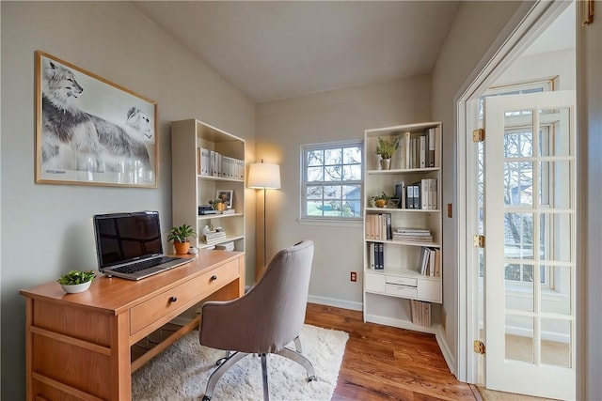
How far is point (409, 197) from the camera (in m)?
2.193
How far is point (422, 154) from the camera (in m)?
2.158
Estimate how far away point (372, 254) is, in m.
2.391
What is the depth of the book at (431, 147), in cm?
210.9
